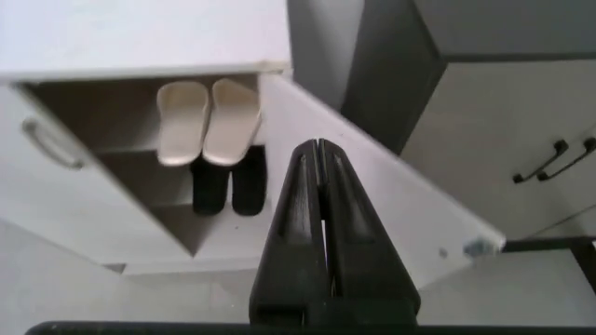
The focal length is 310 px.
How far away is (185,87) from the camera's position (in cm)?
55.2

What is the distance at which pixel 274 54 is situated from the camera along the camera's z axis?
0.35 meters

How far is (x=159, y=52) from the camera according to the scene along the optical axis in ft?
1.17

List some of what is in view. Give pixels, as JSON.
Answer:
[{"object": "door", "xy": [391, 194]}]

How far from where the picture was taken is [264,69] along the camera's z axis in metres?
0.35

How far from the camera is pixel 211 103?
1.871ft

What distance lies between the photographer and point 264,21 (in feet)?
1.27
